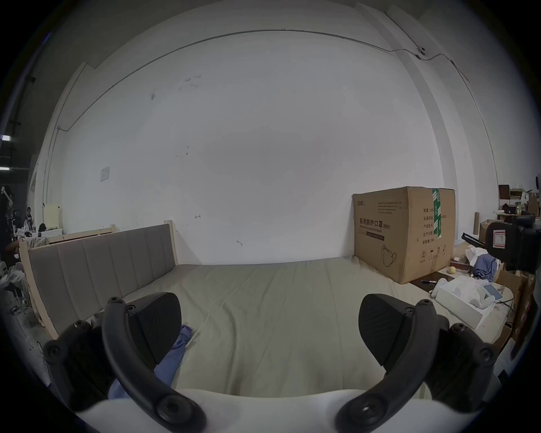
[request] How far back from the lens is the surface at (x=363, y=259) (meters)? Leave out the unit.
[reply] 1.042
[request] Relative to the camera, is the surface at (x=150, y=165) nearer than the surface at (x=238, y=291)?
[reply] No.
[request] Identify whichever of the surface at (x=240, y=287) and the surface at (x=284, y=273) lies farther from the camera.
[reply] surface at (x=284, y=273)
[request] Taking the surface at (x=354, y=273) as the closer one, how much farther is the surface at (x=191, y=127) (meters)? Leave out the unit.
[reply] 0.323
